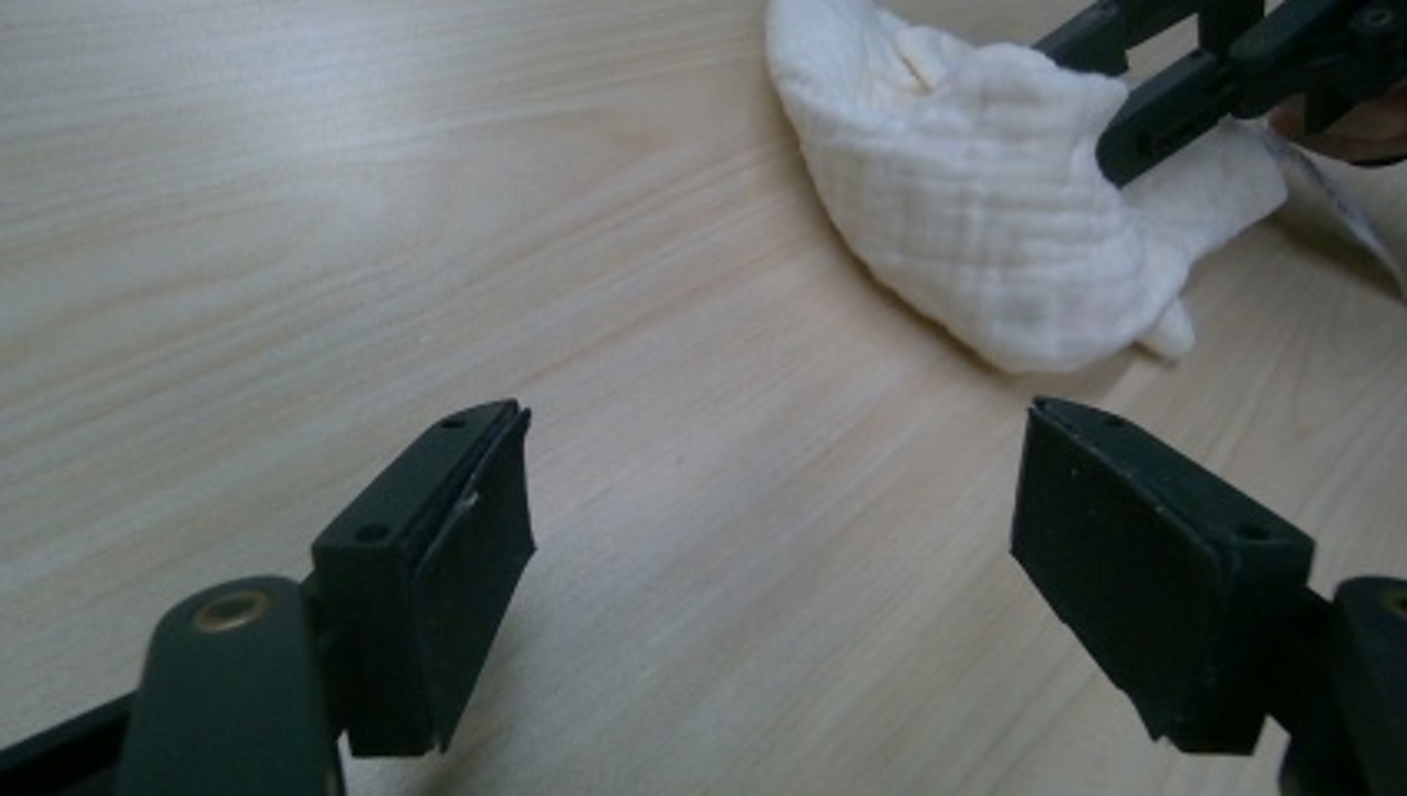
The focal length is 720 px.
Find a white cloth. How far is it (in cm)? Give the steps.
Location: (950, 127)
Opposite edges: (946, 326), (1042, 58)
Size in the image = √((1042 - 946)² + (326 - 58)²) = 285 px
Physical size ≈ 6.8 cm
Distance from the camera = focal length × physical size / size in the image = 720 × 6.8 / 285 = 17.2 cm
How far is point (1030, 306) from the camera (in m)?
0.176
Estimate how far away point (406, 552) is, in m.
0.064
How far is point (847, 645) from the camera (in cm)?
13.1
